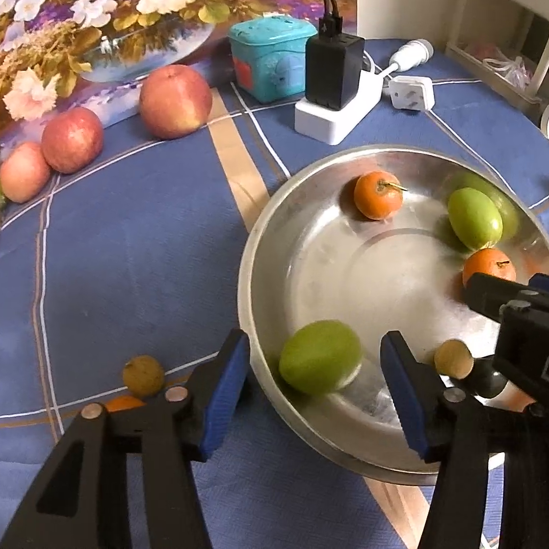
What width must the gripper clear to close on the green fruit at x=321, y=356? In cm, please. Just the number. 4.1
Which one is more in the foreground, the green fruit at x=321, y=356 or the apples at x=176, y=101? green fruit
